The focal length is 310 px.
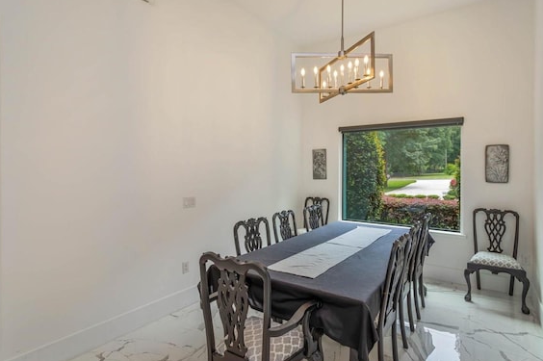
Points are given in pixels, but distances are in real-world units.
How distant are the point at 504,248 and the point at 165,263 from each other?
4029 millimetres

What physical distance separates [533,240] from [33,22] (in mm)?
5308

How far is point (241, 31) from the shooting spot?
4.15 m

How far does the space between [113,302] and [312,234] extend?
6.68ft

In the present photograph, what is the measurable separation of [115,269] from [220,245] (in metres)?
1.31

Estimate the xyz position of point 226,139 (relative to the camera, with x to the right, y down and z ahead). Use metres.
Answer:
(-0.57, -0.53, 3.96)

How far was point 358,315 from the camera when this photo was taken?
1697mm

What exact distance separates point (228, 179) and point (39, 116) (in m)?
2.07

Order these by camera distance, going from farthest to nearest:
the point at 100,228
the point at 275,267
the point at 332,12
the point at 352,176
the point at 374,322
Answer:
the point at 352,176
the point at 332,12
the point at 100,228
the point at 275,267
the point at 374,322

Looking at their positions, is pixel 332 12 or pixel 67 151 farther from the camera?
pixel 332 12

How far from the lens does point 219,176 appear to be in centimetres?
385

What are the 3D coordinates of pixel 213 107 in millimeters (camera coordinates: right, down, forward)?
(-709, -897, 3776)

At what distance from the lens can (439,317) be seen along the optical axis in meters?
3.07

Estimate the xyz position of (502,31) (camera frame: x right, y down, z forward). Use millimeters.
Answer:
(2857, -1847, 3680)

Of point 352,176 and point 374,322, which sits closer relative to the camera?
point 374,322

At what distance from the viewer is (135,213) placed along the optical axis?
2988mm

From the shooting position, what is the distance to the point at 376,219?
4.85 m

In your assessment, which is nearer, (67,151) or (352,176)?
(67,151)

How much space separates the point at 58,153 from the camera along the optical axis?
2447 mm

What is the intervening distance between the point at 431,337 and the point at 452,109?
288cm

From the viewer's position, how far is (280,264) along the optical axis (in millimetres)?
2381

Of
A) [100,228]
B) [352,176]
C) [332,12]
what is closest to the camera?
[100,228]

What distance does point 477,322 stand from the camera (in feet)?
9.67
